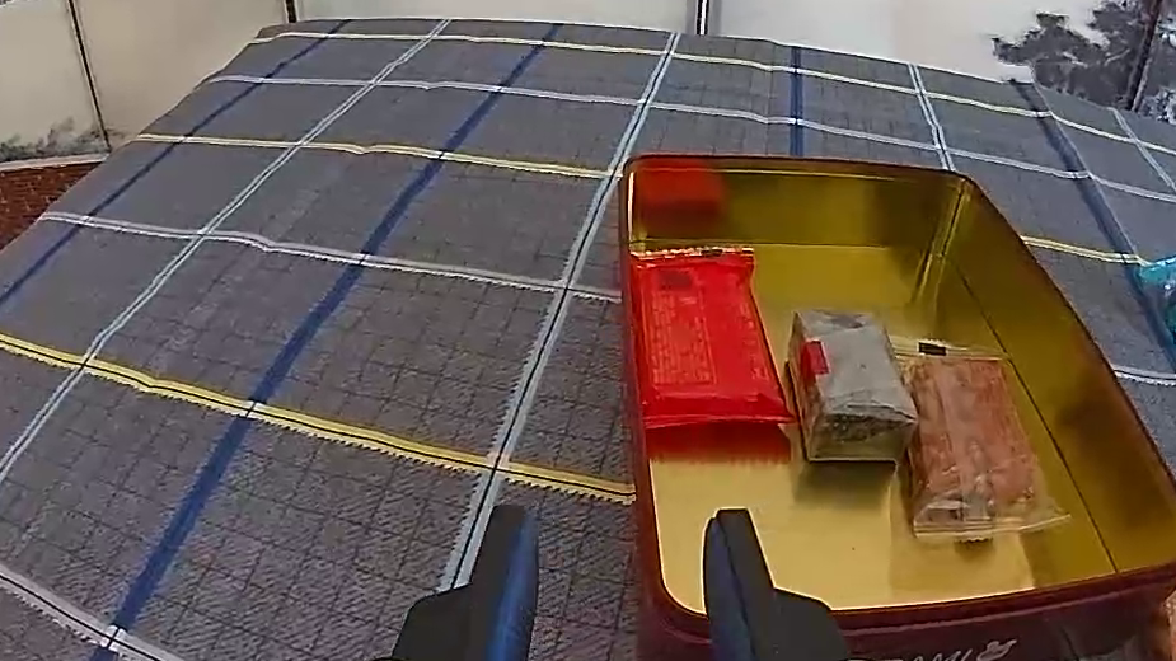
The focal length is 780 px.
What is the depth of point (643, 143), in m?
0.48
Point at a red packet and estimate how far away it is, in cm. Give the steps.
Location: (699, 343)
Opposite edges: (636, 344), (763, 334)
Apparent size = sqrt((763 - 636)^2 + (344 - 334)^2) = 127 px
True size: about 5.2 cm
Depth = focal length * true size / apparent size = 780 * 5.2 / 127 = 31.9 cm
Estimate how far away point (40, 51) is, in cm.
98.5
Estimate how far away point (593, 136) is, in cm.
48.4
